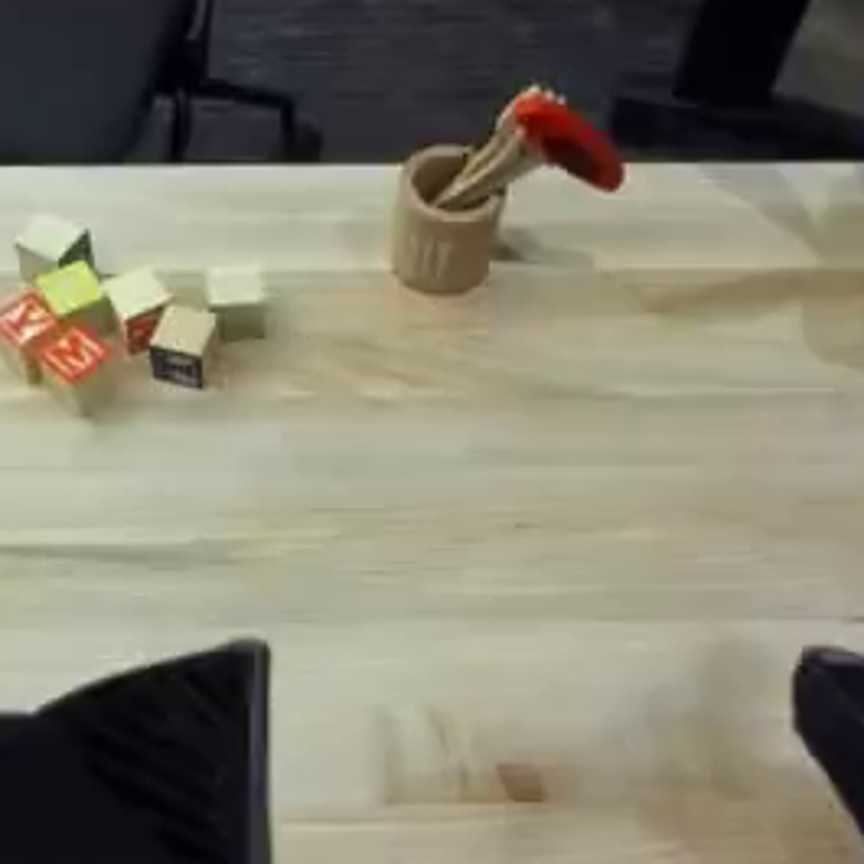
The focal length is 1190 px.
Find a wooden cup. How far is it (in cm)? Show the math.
Pixel: (445, 239)
Edges: (394, 211), (497, 227)
Apparent size = √((497 - 394)² + (227 - 211)²) = 104 px
Actual size ≈ 5.7 cm
Distance = focal length · actual size / apparent size = 1190 · 5.7 / 104 = 65.2 cm
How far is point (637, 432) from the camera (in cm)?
63.6
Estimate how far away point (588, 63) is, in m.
1.957
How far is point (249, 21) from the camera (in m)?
2.006
